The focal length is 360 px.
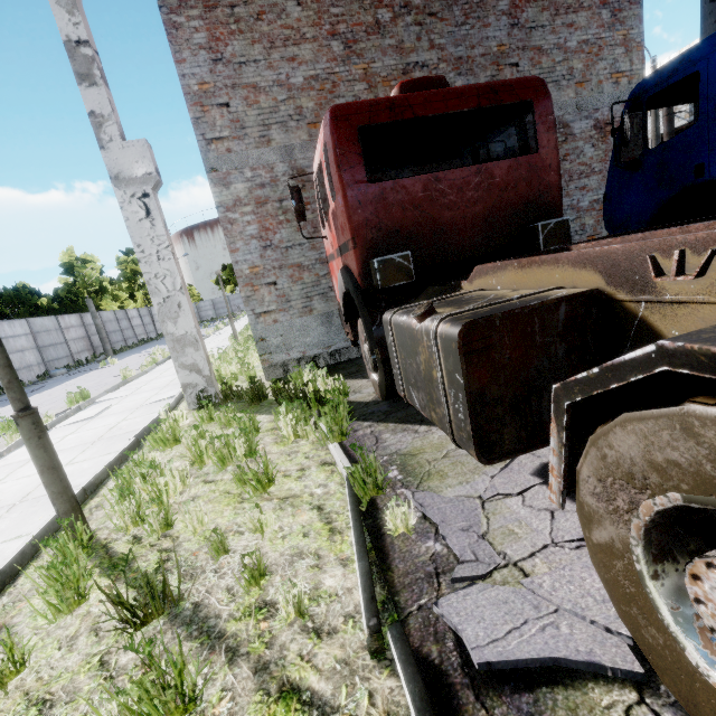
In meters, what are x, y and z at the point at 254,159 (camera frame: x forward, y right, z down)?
(7.28, -2.10, -4.04)

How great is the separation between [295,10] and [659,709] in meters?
10.1

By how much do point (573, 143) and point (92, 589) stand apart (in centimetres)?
1158

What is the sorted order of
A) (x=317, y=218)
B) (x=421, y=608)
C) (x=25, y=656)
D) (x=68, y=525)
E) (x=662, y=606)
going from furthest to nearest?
1. (x=317, y=218)
2. (x=68, y=525)
3. (x=25, y=656)
4. (x=421, y=608)
5. (x=662, y=606)

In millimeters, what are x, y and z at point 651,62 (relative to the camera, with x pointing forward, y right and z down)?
(17641, 14471, -14581)

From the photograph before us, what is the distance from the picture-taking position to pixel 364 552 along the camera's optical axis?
2242 millimetres

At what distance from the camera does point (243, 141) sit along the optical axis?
23.6 ft

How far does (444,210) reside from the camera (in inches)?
170

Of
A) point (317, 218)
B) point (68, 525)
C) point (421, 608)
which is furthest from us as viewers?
point (317, 218)

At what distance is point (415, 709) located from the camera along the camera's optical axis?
139cm

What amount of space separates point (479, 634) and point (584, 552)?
2.80ft

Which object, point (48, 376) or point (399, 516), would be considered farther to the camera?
point (48, 376)

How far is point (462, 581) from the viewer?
2037 mm

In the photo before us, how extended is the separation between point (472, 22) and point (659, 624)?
10450 millimetres

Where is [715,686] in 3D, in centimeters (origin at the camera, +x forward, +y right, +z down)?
(115, 114, 105)

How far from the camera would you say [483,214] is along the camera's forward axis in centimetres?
443

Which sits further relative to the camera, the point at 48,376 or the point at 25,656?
the point at 48,376

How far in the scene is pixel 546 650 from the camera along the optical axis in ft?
5.08

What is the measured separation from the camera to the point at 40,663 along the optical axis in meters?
2.14

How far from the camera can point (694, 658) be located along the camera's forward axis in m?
1.20

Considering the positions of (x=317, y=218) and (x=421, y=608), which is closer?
(x=421, y=608)

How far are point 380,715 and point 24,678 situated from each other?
2.12m

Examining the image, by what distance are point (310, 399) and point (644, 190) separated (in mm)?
6100
